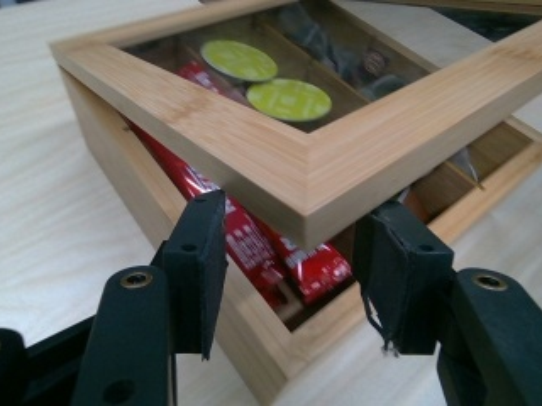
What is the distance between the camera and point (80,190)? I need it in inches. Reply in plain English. Looking through the camera, point (80,190) is about 10.2 in away.
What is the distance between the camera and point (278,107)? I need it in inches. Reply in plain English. Looking through the camera, point (278,107) is about 8.8 in away.
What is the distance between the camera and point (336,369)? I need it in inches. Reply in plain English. Looking through the camera, point (336,369) is about 8.2 in away.
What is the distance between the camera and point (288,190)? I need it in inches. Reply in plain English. Looking through the camera, point (288,190) is about 3.4 in away.
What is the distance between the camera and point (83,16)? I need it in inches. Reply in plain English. Looking through the camera, point (83,16) is about 15.8 in away.
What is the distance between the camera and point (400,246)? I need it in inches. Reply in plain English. Looking through the camera, point (400,246) is about 3.0 in away.
